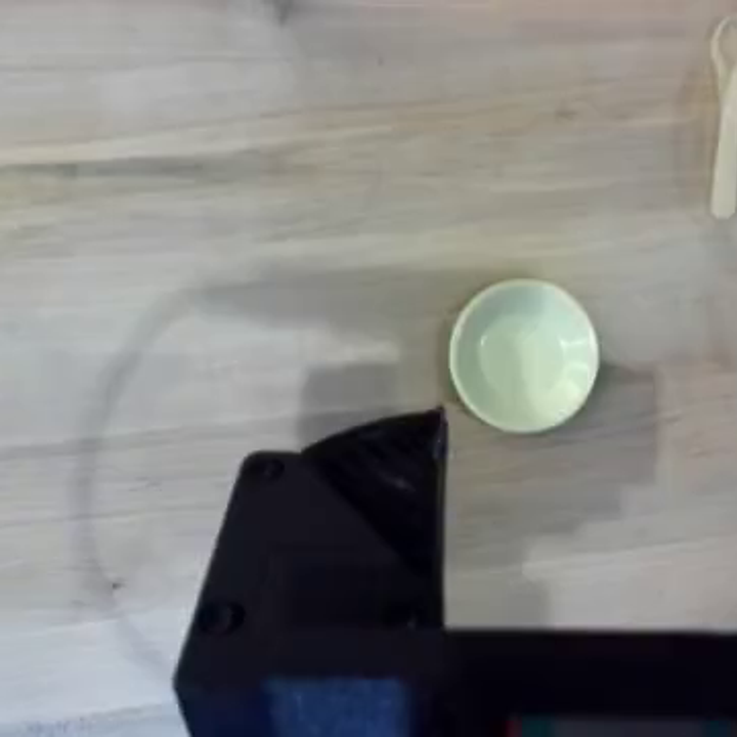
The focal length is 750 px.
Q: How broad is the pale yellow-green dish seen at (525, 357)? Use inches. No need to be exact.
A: 3 in, roughly.
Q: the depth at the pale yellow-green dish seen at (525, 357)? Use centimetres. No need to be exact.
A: 40 cm from the camera.
